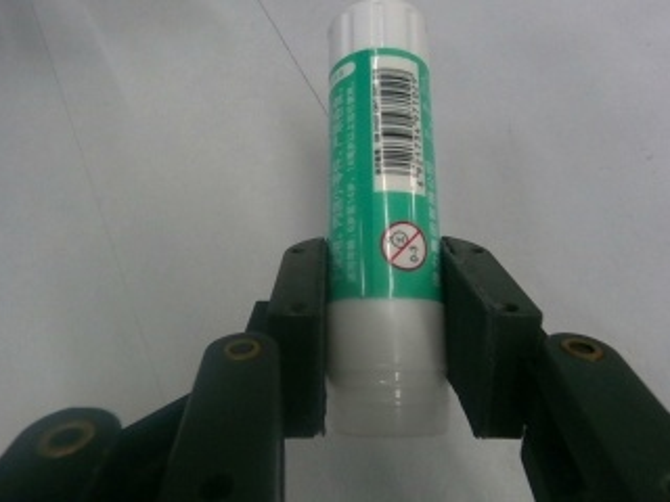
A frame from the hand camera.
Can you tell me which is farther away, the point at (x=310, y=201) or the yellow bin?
Can't see any yellow bin.
